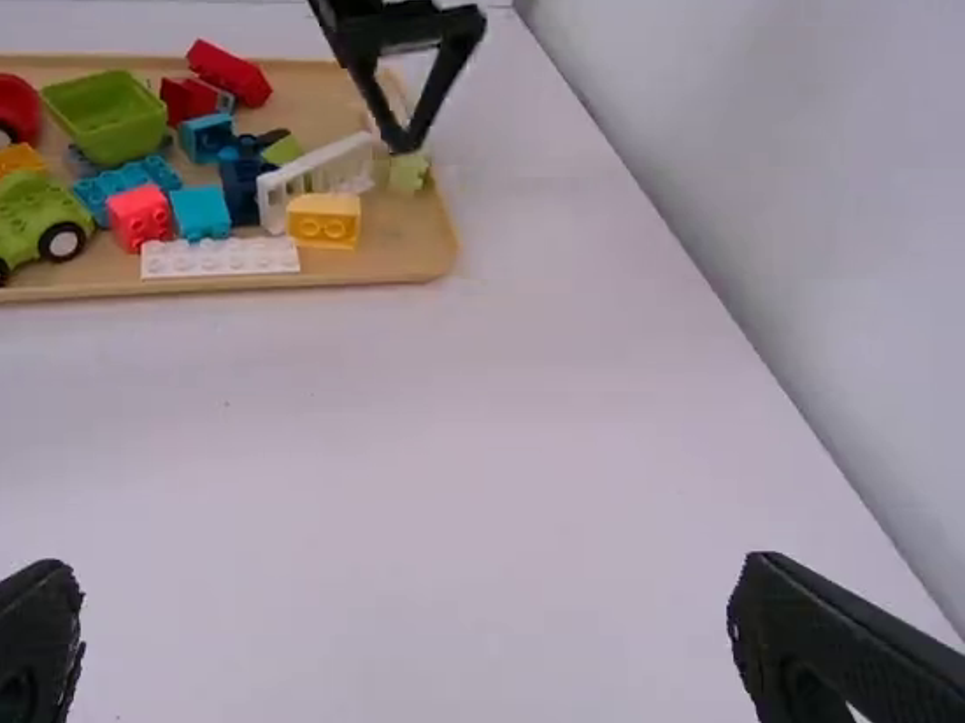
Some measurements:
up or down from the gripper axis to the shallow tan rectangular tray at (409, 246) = down
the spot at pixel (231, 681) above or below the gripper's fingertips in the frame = below
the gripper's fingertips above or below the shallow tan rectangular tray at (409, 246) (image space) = below
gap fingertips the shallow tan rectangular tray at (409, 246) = 39.6 centimeters
